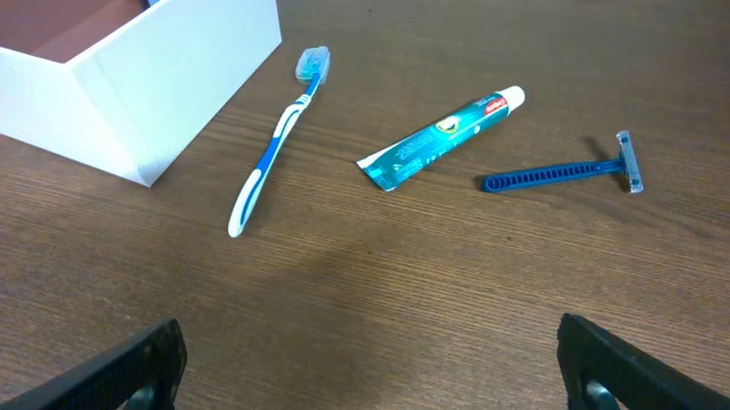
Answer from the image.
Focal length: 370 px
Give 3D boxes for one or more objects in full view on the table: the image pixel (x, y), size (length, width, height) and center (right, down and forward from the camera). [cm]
teal toothpaste tube: [389, 167]; [14.0, 2.9, 2.1]; [6.3, -5.1, 27.1] cm
blue razor: [626, 163]; [10.8, 3.6, 1.6]; [13.7, -1.7, 25.4] cm

